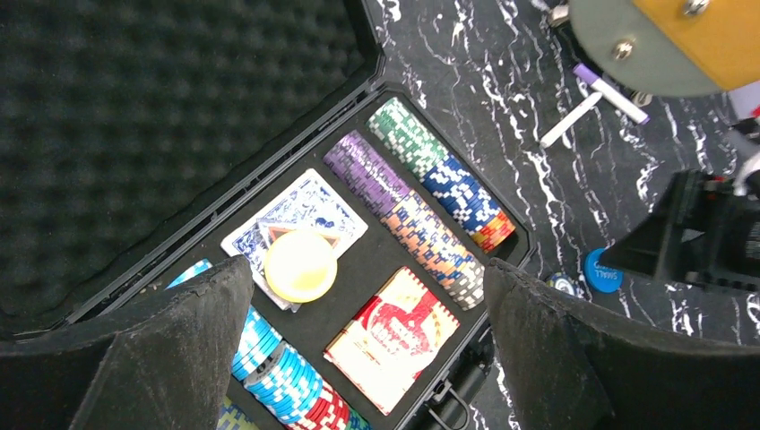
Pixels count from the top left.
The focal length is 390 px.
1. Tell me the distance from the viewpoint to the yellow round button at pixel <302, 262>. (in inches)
around 10.5in
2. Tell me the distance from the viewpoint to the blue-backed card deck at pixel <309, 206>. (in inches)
around 11.6in
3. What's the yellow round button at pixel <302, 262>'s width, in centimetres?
around 4.9cm
